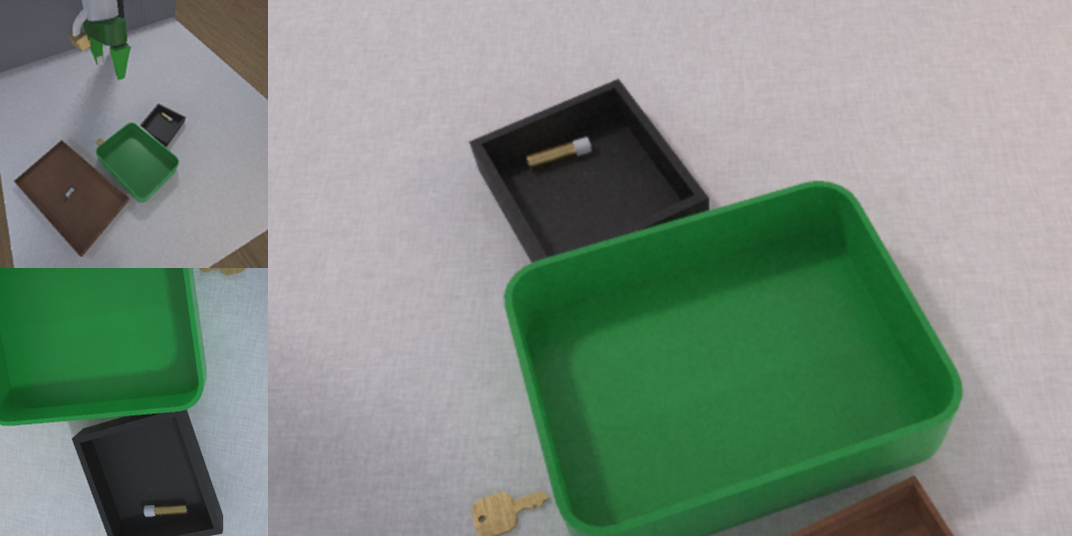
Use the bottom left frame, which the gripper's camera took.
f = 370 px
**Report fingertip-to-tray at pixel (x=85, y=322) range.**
12 inches

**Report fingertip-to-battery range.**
13 inches

